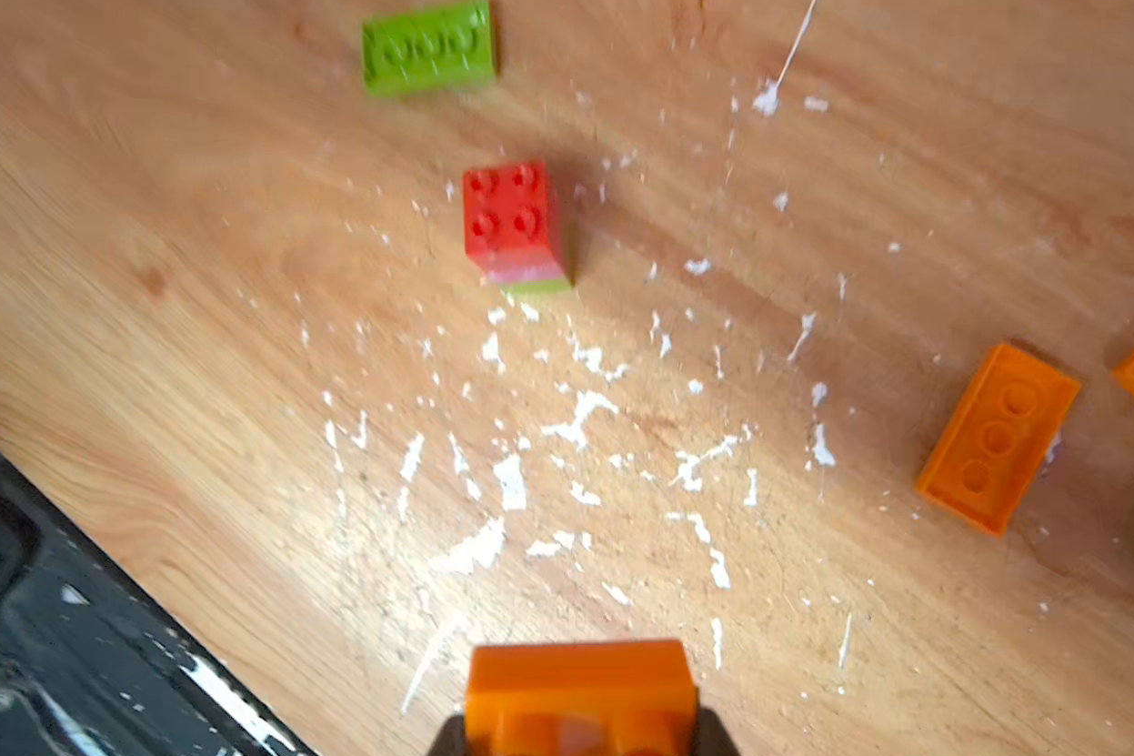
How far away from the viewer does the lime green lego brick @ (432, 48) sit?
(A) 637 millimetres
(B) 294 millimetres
B
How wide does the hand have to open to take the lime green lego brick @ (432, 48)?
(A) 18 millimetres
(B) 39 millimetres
B
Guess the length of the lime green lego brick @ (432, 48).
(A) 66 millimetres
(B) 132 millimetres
A
